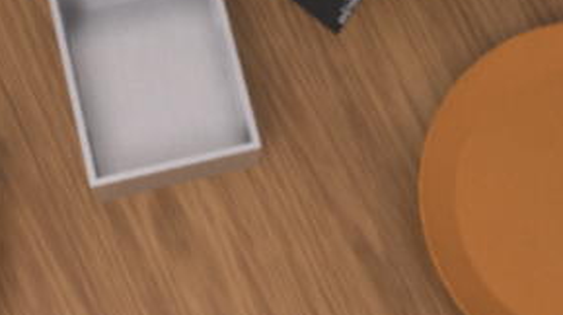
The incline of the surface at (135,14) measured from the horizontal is 0 degrees.
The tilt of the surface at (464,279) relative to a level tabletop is 32 degrees.
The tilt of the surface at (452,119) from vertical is 56 degrees.
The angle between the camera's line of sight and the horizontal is 76 degrees.
